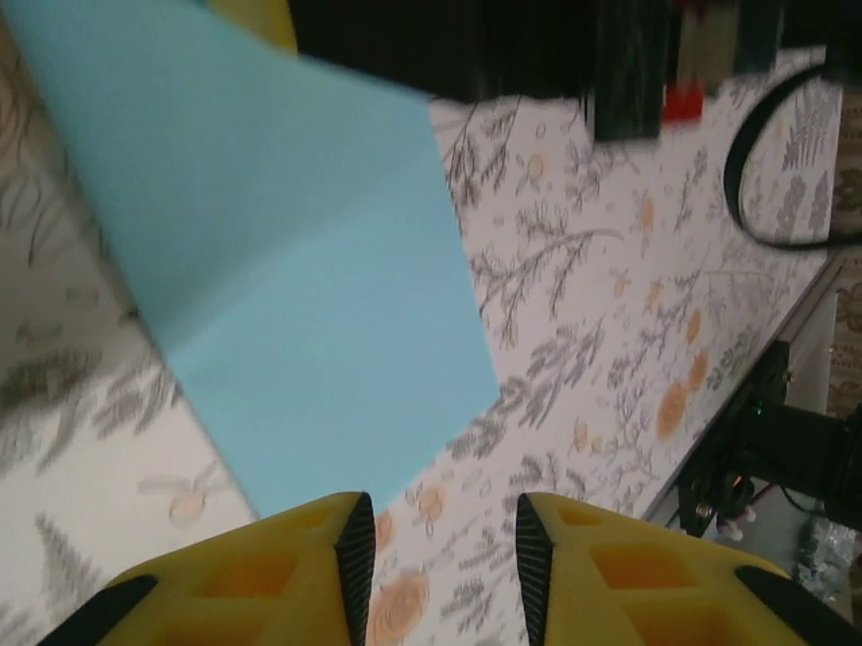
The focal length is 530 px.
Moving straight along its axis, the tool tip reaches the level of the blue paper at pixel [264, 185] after 6.3 cm.
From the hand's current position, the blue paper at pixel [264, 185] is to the left.
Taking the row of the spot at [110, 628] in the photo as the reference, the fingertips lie above it.
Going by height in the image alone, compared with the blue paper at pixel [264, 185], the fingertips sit lower.
